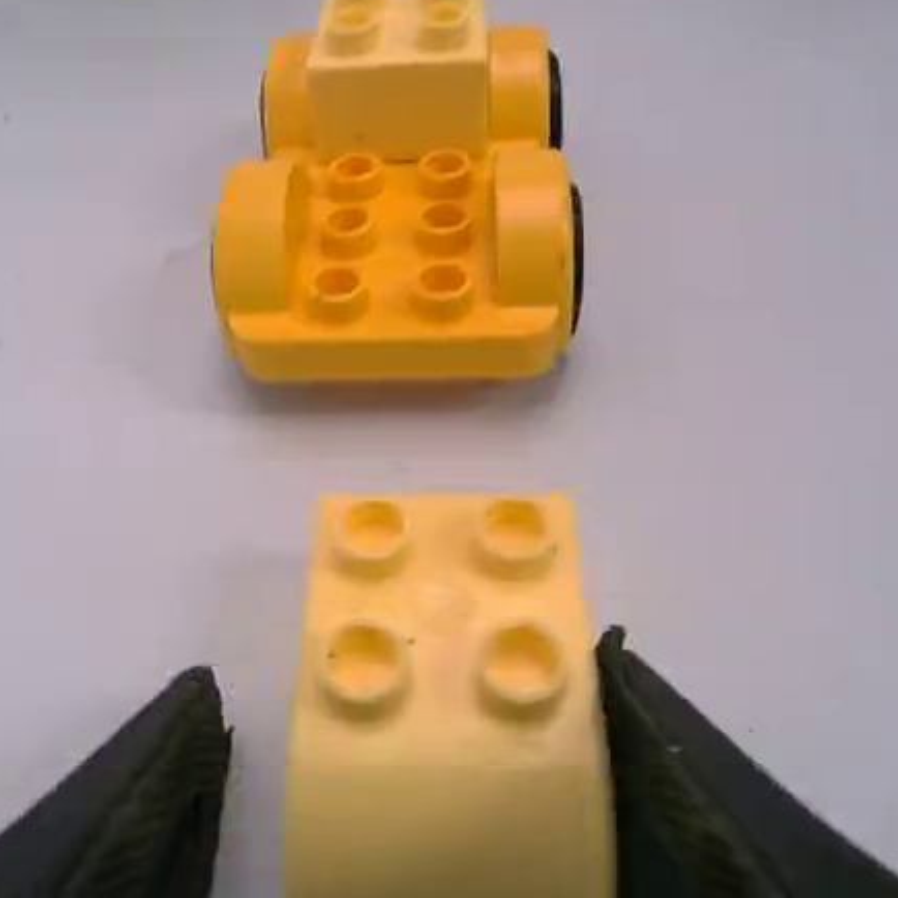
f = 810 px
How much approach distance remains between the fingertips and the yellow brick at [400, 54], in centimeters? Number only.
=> 8.2
